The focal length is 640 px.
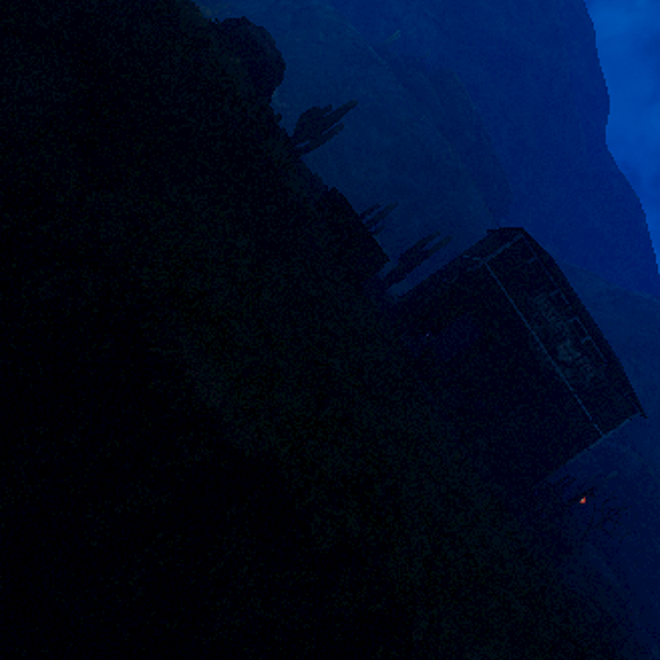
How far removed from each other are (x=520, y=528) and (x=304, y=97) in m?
46.0

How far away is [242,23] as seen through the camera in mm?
27139

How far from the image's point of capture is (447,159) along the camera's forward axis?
2351 inches

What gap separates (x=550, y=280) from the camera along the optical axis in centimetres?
2719

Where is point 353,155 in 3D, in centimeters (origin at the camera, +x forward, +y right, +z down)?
(5593, 239, -1486)

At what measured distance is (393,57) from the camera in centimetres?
7231

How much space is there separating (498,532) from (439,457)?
2.88 meters

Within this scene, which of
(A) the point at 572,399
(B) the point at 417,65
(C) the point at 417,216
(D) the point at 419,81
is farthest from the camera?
(B) the point at 417,65

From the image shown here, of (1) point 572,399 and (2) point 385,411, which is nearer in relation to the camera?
(2) point 385,411

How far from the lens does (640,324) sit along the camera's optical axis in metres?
63.8

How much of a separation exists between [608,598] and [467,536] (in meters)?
20.3

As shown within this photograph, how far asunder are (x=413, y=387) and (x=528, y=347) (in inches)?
332

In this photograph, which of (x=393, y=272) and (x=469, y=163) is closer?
(x=393, y=272)

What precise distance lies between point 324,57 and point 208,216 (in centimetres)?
4954

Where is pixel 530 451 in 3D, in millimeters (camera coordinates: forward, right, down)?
(28315, 9274, 5604)

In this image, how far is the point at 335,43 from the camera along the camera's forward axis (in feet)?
211

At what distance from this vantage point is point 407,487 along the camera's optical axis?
53.2 ft

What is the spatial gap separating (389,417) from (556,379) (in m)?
12.4

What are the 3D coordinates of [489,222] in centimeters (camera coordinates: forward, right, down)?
(6162, 1595, -1055)

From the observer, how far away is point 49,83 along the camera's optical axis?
1530cm

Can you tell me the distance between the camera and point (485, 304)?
25906mm

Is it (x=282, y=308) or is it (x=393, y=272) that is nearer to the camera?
(x=282, y=308)

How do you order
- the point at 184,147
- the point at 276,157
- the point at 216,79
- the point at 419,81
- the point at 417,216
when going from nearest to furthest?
the point at 184,147 → the point at 216,79 → the point at 276,157 → the point at 417,216 → the point at 419,81
